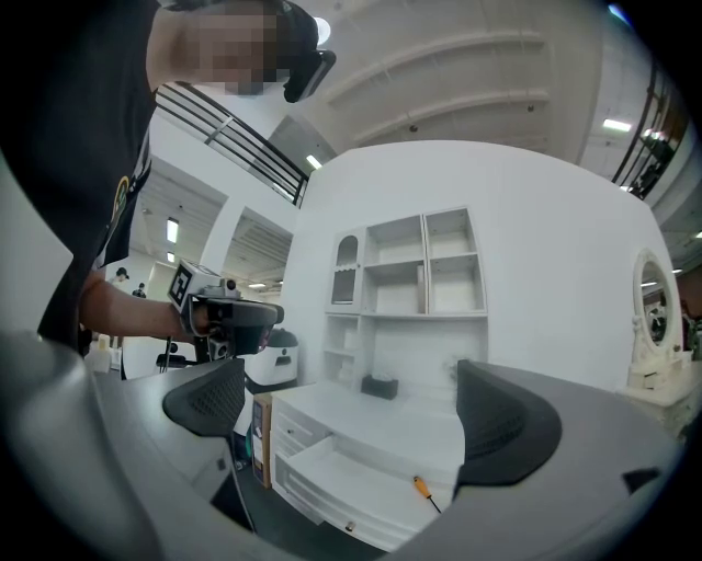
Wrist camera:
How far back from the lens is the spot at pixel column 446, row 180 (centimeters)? The spot at pixel column 446, row 180 sits about 120 centimeters away.
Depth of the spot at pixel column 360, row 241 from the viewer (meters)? Roughly 1.18 meters.
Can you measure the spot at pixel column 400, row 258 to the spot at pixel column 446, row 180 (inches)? Roughly 33 inches in a straight line.
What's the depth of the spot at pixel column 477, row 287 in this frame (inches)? Its depth is about 32 inches.
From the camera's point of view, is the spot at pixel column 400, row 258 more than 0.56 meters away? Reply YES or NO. YES
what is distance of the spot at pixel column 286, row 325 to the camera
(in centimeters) It's about 169 centimeters away.
